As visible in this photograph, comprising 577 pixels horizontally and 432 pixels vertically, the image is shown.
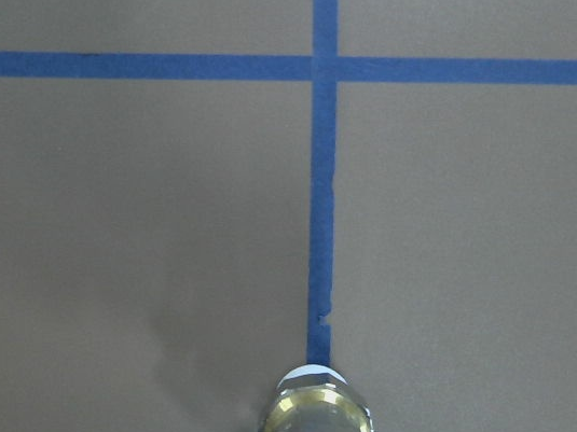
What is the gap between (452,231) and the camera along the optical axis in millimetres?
207

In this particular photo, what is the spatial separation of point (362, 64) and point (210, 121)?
6.5 centimetres

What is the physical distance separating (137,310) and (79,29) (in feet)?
0.376

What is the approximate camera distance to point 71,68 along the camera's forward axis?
0.196 metres

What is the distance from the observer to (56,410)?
0.682 feet

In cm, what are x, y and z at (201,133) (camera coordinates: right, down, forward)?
(-3.5, -3.3, 20.0)

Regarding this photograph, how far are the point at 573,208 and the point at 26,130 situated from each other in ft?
0.735

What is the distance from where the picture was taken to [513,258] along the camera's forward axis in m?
0.208

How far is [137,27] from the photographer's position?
196 mm

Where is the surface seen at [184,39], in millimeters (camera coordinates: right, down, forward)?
(-41, -70, 197)

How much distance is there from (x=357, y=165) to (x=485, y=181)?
0.174 feet

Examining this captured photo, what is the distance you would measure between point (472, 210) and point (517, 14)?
0.080 m

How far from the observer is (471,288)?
0.209 metres

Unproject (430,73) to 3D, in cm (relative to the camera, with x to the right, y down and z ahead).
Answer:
(5.7, -5.7, 20.1)

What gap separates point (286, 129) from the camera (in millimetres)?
201

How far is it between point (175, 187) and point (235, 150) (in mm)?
29

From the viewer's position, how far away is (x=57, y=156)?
0.654 feet

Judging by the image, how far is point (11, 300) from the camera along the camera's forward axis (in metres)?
0.203
